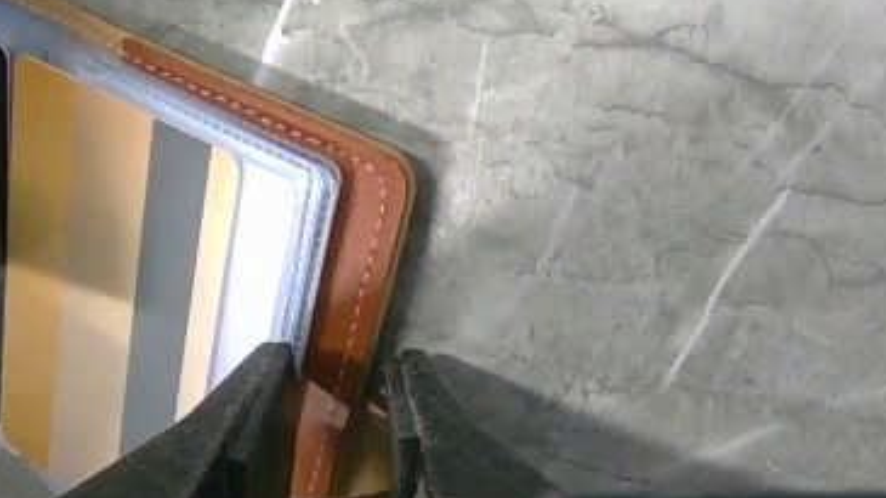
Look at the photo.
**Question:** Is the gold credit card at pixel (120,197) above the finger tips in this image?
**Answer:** yes

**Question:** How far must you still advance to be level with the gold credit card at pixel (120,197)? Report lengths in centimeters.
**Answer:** about 2.9 cm

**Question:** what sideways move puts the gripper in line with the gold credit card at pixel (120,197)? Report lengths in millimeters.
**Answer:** left 41 mm

